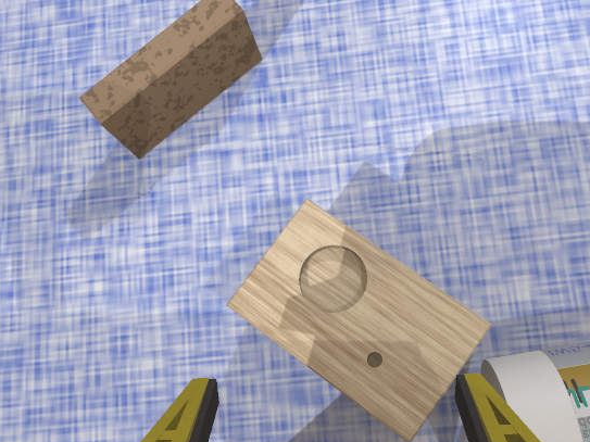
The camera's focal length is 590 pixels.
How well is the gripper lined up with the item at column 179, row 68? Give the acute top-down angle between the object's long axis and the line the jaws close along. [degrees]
39
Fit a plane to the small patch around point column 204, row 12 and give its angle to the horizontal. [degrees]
0
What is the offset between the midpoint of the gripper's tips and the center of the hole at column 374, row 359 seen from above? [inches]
0.4
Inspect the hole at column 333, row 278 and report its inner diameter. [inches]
0.8
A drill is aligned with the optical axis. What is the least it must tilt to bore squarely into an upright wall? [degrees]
72
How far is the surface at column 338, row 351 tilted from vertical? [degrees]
90
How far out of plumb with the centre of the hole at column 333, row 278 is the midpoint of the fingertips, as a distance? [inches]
1.2
